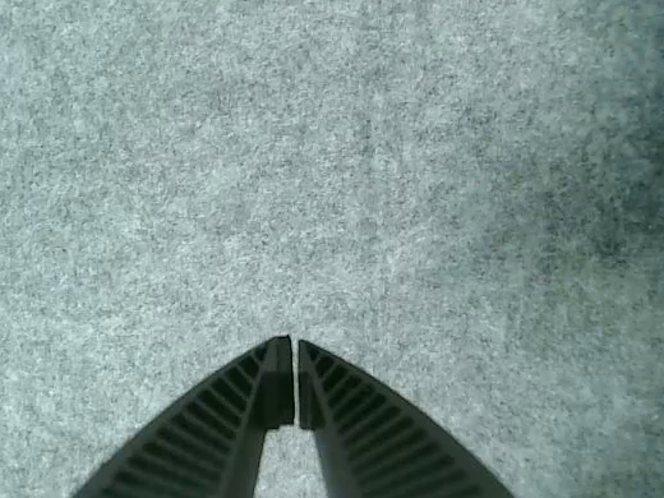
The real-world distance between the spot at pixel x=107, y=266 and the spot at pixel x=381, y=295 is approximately 0.11 metres.
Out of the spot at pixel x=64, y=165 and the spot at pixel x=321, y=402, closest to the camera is the spot at pixel x=321, y=402.
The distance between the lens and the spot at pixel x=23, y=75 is 0.23 metres.
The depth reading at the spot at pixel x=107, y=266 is 0.23 metres.
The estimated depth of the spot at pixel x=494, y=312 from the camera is 0.21 metres.
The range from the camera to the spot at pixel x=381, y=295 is 0.21 metres.
